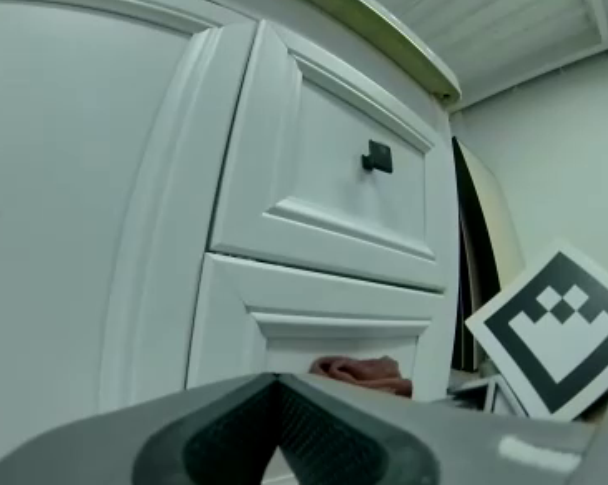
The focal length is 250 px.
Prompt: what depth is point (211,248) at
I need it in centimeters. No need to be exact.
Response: 15 cm

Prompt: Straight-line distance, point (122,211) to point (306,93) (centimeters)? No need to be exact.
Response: 19 cm

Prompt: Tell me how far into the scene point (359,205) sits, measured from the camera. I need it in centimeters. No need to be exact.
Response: 23 cm

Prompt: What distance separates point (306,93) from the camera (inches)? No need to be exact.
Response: 8 in

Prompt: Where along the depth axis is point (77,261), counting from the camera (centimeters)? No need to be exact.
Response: 11 cm

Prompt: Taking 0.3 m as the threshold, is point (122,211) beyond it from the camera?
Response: nope

